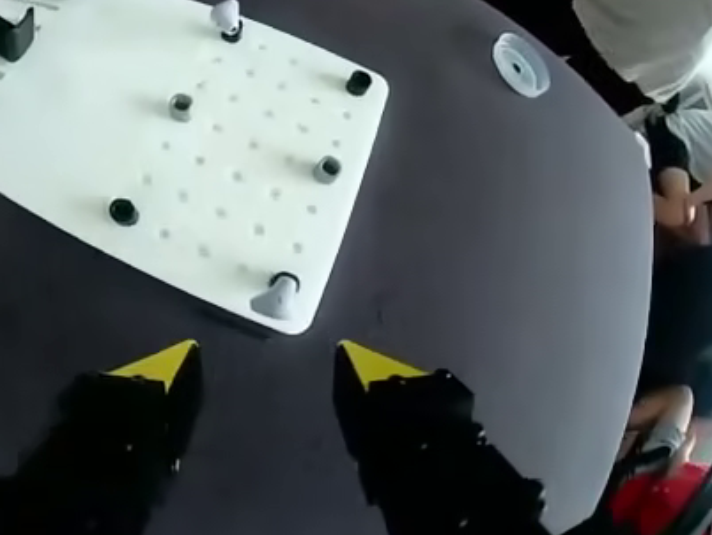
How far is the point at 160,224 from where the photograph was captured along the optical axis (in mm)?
156

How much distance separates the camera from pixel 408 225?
0.210 metres

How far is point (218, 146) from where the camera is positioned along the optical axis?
0.171 metres

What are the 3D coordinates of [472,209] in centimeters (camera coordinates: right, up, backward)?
(7.5, 3.4, -23.0)

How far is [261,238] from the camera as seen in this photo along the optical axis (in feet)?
0.571

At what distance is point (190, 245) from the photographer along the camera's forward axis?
0.161 meters

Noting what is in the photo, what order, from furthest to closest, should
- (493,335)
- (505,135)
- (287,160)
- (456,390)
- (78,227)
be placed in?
(505,135), (493,335), (287,160), (78,227), (456,390)

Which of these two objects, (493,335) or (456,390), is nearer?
(456,390)

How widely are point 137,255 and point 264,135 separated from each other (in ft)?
0.292

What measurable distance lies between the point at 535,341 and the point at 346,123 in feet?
0.633

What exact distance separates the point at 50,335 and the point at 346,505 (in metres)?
0.177

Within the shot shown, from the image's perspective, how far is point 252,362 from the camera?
170 millimetres

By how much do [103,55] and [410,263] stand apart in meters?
0.211

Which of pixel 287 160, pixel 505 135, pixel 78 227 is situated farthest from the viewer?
pixel 505 135

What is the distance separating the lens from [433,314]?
0.687 ft

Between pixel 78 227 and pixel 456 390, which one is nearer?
pixel 456 390

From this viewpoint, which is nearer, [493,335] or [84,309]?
[84,309]

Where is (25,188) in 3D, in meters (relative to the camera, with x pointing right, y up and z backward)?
(-0.162, 0.034, -0.129)

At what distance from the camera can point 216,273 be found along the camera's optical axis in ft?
0.540

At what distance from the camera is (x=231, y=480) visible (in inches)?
6.25

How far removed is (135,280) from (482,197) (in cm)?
21.0

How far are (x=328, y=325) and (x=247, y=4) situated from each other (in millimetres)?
206

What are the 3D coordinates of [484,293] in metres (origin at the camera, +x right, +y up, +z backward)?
(0.081, -0.018, -0.226)
